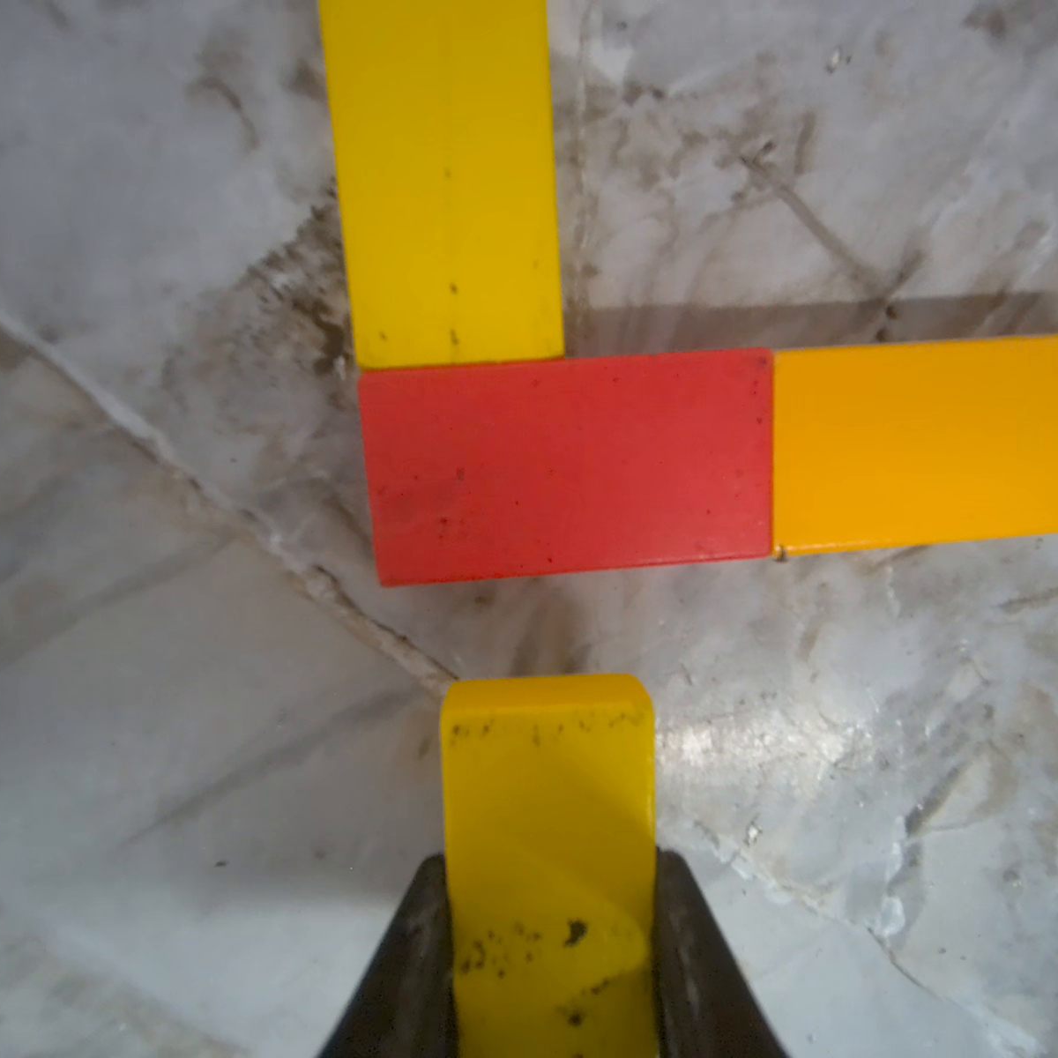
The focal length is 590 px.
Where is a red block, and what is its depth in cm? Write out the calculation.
Location: (544, 465)
Edge pixels: (367, 479), (771, 453)
Apparent span = √((771 - 367)² + (479 - 453)²) = 405 px
True span ≈ 6.0 cm
Depth = focal length · true span / apparent span = 590 · 6.0 / 405 = 8.7 cm
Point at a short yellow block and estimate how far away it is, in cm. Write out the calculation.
Location: (433, 71)
Edge pixels: (338, 185), (554, 173)
Apparent span = √((554 - 338)² + (185 - 173)²) = 216 px
True span ≈ 2.9 cm
Depth = focal length · true span / apparent span = 590 · 2.9 / 216 = 7.9 cm
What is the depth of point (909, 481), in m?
0.093
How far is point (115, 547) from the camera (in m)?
0.099
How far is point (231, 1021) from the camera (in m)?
0.114
